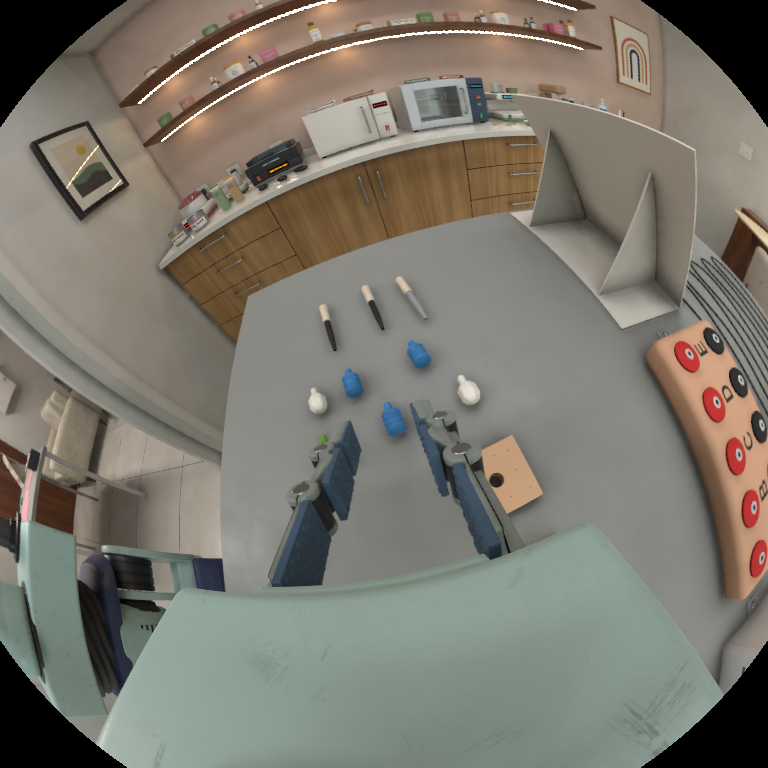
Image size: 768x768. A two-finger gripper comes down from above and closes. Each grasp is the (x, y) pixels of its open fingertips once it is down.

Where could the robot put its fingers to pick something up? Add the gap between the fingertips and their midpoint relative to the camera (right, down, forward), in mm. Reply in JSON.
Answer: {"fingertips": [[337, 394], [373, 380]], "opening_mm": 38, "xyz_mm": [-29, 4, 277]}

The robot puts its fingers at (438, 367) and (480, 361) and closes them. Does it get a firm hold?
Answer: No

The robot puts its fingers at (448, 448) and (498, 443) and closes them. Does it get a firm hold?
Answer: No

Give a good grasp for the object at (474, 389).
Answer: [[447, 396], [488, 388]]

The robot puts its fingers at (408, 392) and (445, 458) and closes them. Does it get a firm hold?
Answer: No

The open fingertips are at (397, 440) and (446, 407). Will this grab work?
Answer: No

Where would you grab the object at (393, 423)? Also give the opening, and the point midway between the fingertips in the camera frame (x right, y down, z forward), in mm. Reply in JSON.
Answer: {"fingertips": [[374, 427], [415, 412]], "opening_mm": 39, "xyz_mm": [10, 33, 247]}

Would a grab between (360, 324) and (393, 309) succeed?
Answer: Yes

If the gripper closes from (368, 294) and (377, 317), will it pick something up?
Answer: No

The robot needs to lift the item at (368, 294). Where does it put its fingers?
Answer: [[362, 313], [386, 303]]

